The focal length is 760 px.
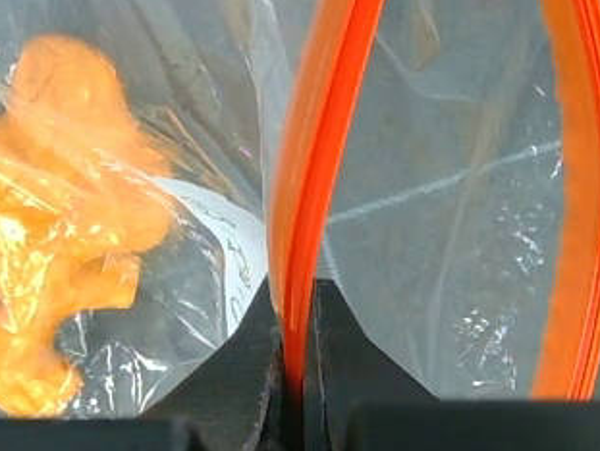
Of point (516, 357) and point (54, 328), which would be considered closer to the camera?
point (54, 328)

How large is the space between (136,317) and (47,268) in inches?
1.36

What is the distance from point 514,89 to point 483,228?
52 mm

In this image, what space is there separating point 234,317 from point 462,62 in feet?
0.40

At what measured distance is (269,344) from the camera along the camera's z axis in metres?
0.11

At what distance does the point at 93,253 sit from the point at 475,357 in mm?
147

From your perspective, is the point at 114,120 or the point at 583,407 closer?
the point at 583,407

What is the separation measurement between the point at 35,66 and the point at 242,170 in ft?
0.25

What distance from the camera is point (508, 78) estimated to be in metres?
0.27

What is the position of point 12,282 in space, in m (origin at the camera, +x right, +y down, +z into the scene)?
(-0.092, 0.018, 0.245)

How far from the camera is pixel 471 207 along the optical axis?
27.9cm

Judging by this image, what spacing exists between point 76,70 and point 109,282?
7.0cm

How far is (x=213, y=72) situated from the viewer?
254 millimetres

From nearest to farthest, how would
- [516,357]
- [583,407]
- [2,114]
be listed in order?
[583,407], [2,114], [516,357]

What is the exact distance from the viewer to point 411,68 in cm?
26.6

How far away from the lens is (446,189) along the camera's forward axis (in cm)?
27.7

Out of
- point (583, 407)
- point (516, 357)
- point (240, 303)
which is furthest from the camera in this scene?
point (516, 357)

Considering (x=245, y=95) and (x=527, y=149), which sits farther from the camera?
(x=527, y=149)

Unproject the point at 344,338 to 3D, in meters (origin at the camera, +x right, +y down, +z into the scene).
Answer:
(0.006, 0.016, 0.107)

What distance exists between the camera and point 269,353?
0.10 m

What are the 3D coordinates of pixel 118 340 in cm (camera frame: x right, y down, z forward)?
(-6.2, 3.9, 26.4)

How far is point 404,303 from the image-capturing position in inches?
11.18

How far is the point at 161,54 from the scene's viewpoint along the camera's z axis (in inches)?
9.91
